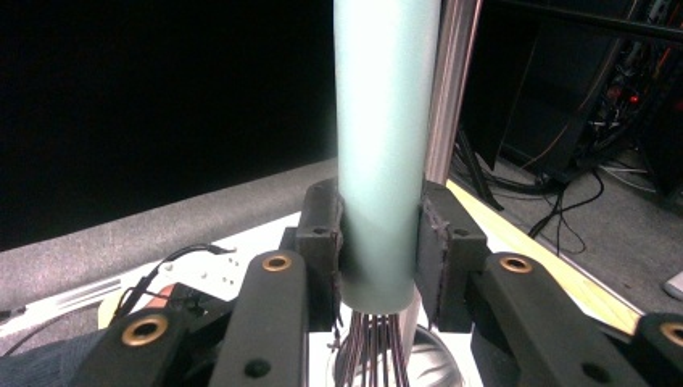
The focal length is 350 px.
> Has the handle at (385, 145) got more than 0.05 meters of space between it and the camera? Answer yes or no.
yes
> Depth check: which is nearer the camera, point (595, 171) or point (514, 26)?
point (514, 26)
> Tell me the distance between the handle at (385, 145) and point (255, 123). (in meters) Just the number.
1.36
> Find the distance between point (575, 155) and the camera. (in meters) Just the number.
1.53
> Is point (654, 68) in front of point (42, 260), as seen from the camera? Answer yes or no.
no
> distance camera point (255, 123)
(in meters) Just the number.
1.37
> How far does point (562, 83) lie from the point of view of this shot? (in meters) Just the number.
1.34
